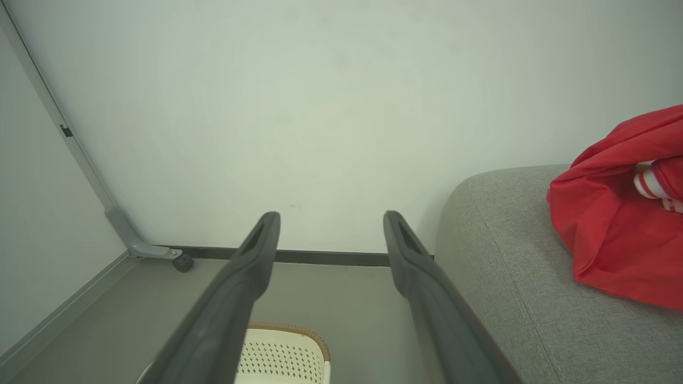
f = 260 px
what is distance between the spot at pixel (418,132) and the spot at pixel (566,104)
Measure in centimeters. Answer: About 26.4 cm apart.
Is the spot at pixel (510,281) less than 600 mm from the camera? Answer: Yes.
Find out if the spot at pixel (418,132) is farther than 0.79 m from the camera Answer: No.
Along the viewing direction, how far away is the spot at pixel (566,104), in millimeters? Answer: It's 458 mm away.
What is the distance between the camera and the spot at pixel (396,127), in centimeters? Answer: Maybe 54.7 cm.
